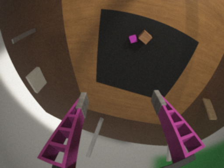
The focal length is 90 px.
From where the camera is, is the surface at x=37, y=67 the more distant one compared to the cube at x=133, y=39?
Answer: yes
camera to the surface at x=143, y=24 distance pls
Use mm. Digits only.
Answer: 264
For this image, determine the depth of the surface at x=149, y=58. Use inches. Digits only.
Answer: 13.6
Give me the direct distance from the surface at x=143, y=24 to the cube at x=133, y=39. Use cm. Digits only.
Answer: 6.8
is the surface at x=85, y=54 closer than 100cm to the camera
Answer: yes
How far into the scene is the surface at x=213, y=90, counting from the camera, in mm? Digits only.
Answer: 939
